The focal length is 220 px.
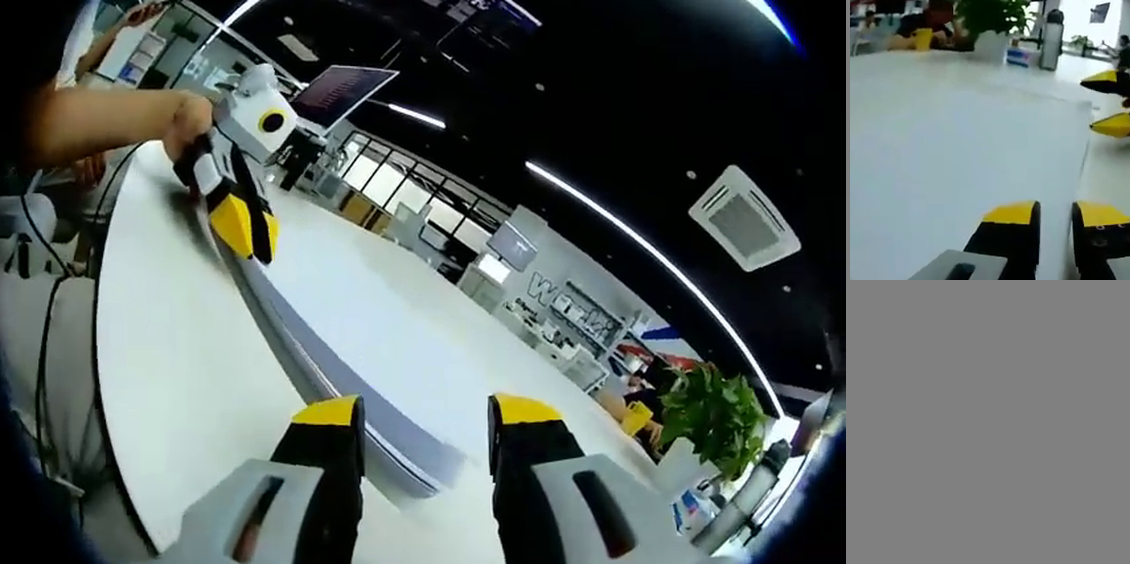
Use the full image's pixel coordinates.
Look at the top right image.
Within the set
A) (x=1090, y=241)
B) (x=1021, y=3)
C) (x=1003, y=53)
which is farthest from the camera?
(x=1003, y=53)

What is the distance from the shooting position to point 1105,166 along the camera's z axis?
0.201 meters

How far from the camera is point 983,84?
0.478 meters

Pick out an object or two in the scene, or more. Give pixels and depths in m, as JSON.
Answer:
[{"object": "potted plant", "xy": [994, 10], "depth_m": 0.706}, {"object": "grey bottle", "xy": [1051, 41], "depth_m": 0.710}, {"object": "large white sheet", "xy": [941, 169], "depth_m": 0.165}]

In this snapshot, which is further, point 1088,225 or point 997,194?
point 997,194

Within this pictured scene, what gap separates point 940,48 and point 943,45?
0.025 meters

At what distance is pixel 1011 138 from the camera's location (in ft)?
0.726

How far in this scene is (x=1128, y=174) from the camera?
0.185 meters

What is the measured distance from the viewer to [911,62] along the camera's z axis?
2.315 feet

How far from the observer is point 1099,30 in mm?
4391

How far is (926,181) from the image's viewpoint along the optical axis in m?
0.150

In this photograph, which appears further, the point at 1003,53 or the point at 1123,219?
the point at 1003,53

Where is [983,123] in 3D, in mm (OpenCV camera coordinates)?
(-8, -19, 253)

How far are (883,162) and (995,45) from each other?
2.457 ft

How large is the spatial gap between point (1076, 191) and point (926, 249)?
0.419 feet

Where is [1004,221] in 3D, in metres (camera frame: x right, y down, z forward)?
(0.005, 0.039, 0.100)

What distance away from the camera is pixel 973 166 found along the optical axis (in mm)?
173

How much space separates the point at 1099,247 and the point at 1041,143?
157 mm
